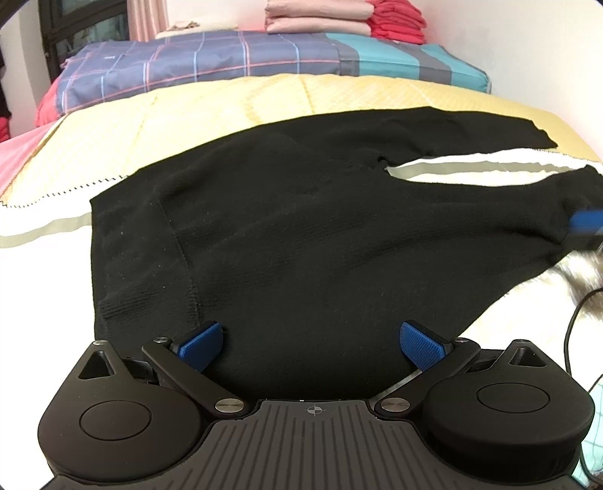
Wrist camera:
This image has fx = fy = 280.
- Which is the more faraway one, the surface at (271, 253) or the surface at (333, 144)? Reply in plain English.
- The surface at (333, 144) is the more distant one.
- Give a pixel on a yellow quilt, and its distance along the optical axis in meters.
- (211, 105), 0.350 m
- In this picture, how far from the camera is the surface at (302, 228)? Reply in plain English.
- Its depth is about 0.205 m.
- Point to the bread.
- The camera can't see the bread from here.
- Give a pixel on the plaid pillow, and its distance along the optical axis in meters.
- (211, 60), 0.691 m
